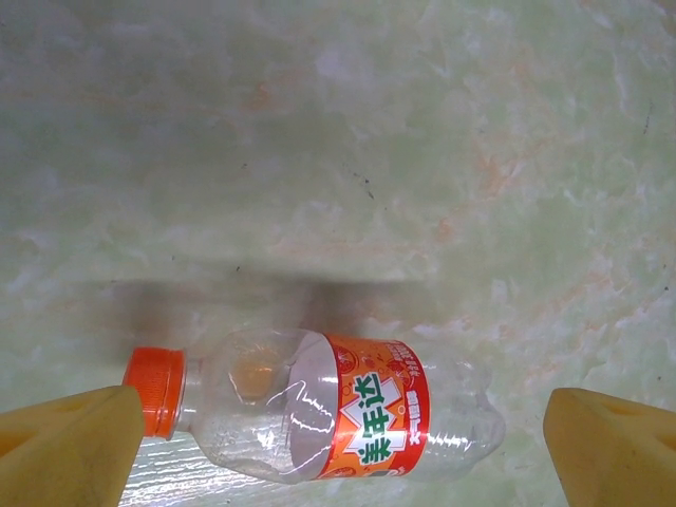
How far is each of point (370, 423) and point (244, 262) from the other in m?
0.089

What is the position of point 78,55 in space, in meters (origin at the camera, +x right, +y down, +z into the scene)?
(-0.103, -0.079, 0.164)

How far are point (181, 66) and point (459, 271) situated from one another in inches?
7.06

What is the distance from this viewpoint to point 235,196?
190 mm

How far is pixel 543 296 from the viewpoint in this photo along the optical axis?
272 millimetres

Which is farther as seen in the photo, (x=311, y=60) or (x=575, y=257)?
(x=575, y=257)

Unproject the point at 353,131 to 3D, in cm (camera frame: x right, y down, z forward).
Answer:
(0.8, -6.3, 21.3)

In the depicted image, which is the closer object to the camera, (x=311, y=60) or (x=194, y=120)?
(x=194, y=120)

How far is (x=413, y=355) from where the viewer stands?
0.585 feet

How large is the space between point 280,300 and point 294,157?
0.069 metres

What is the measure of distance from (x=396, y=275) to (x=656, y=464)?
0.542ft

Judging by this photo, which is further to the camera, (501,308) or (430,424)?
(501,308)

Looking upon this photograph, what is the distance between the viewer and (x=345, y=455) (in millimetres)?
151

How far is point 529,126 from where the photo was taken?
0.264 meters

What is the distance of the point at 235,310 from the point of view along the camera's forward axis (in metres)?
0.191

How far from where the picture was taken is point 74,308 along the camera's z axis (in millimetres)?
165

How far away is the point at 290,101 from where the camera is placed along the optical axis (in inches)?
7.86

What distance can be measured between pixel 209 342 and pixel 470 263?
0.501ft

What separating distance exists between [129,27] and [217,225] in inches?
3.49

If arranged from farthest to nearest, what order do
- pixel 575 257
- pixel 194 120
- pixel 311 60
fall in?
1. pixel 575 257
2. pixel 311 60
3. pixel 194 120

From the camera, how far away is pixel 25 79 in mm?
157

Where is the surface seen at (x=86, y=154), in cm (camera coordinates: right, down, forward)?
(-10.1, -4.0, 16.5)

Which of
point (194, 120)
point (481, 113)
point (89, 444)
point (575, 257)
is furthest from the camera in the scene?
point (575, 257)
